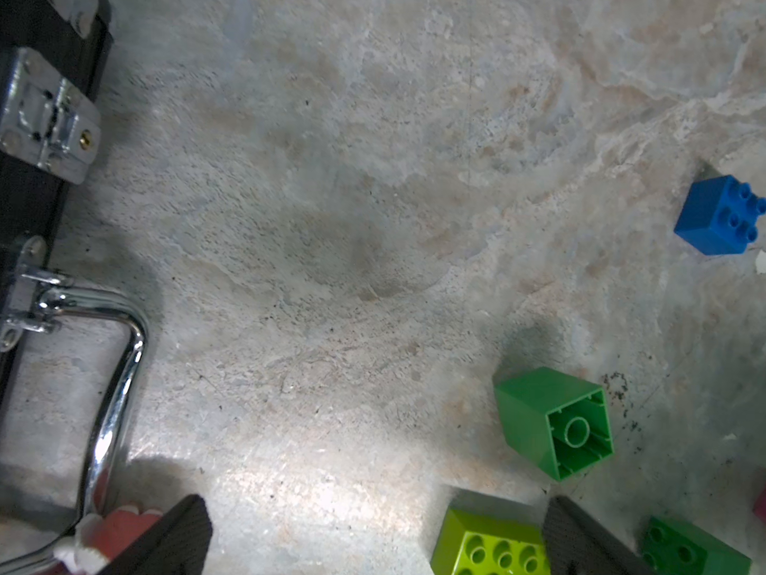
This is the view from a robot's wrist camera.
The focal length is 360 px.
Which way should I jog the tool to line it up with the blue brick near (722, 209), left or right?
Right.
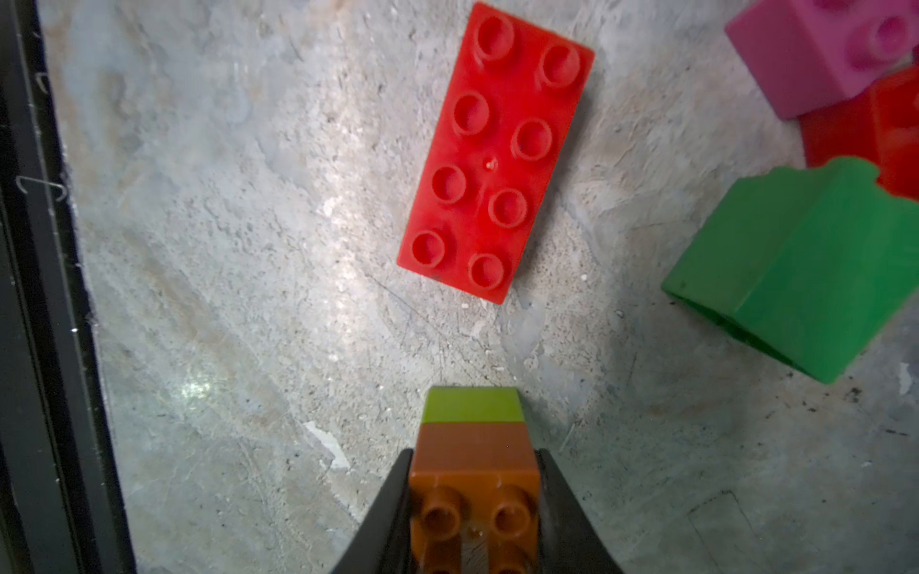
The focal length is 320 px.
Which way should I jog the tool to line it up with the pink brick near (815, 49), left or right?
Right.
